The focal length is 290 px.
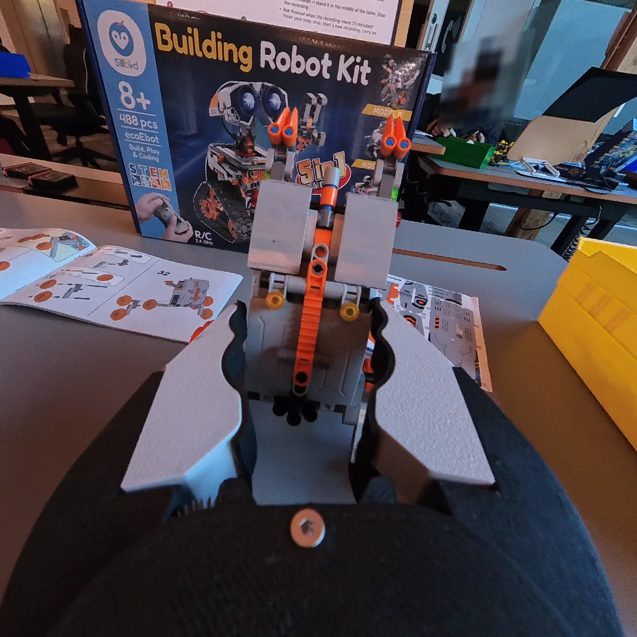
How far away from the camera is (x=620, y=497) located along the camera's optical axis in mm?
200

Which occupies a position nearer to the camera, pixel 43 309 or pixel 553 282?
pixel 43 309

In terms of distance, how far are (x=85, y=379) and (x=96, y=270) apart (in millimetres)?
149

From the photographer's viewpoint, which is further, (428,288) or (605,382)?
(428,288)

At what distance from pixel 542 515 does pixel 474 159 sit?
1.93 meters

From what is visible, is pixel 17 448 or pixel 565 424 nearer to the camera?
pixel 17 448

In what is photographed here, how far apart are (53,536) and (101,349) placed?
0.22m

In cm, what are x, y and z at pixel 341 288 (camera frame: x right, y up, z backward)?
(1.0, 1.3, -13.0)

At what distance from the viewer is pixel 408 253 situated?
1.572 feet

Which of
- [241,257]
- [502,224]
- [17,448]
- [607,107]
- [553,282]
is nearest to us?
[17,448]

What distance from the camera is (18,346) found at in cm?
22.3

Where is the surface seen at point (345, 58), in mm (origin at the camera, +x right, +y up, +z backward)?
(25, 235, -270)

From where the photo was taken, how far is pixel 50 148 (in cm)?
288.9

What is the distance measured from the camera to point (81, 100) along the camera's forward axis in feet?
7.39

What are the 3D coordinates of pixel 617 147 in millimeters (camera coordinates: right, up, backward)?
(1586, 902, -1599)

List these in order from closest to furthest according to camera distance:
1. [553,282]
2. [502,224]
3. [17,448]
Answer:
1. [17,448]
2. [553,282]
3. [502,224]

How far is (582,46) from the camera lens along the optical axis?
10.215ft

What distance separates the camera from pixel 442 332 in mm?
316

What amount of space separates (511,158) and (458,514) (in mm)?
2223

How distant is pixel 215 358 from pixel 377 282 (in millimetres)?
74

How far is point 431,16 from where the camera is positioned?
9.490ft

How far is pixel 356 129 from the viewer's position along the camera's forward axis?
0.989ft

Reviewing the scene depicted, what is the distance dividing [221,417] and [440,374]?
64 millimetres
